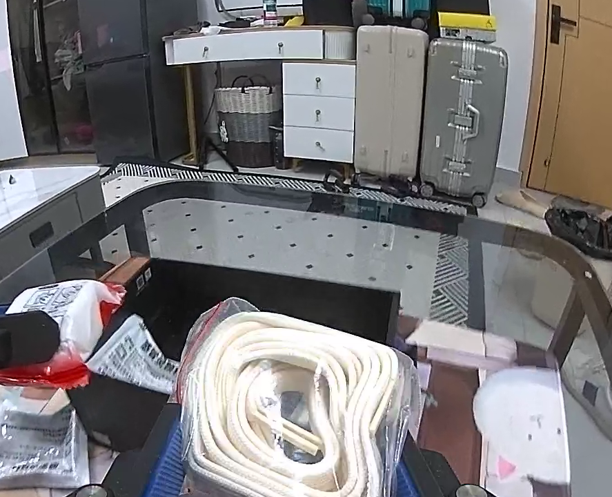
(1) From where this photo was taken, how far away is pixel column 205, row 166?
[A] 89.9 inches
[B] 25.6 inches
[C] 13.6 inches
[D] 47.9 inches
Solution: [A] 89.9 inches
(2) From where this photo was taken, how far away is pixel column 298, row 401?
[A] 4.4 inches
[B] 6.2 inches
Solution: [A] 4.4 inches
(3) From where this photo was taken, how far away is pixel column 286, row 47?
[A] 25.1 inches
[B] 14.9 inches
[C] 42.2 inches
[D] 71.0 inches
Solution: [D] 71.0 inches
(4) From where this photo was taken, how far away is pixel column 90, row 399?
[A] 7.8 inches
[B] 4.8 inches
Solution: [A] 7.8 inches
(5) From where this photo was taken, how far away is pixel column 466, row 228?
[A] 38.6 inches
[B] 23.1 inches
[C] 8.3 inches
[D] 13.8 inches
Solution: [B] 23.1 inches
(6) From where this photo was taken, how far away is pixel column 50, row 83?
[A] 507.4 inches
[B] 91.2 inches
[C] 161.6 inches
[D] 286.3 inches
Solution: [B] 91.2 inches
